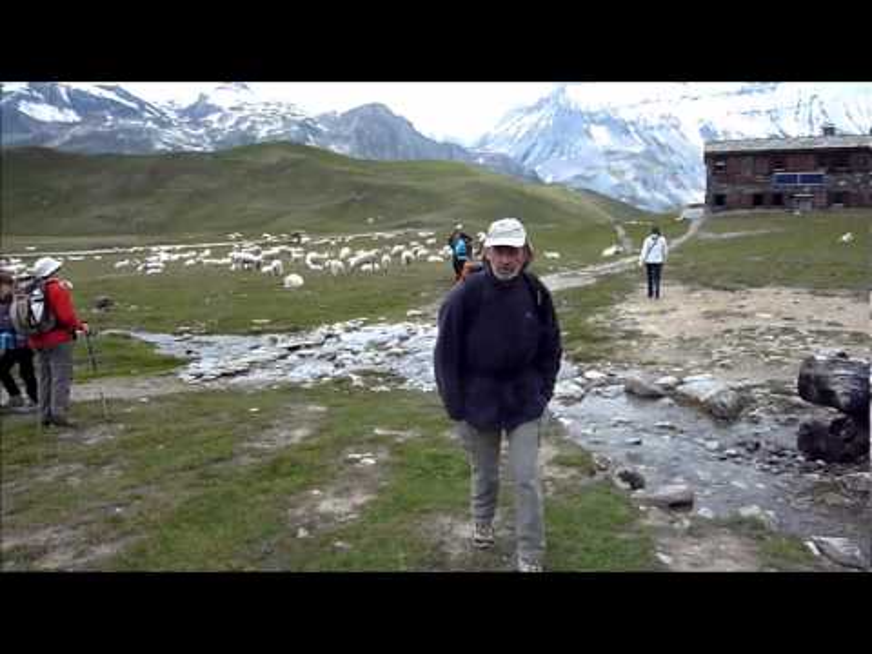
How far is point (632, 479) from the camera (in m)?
7.580
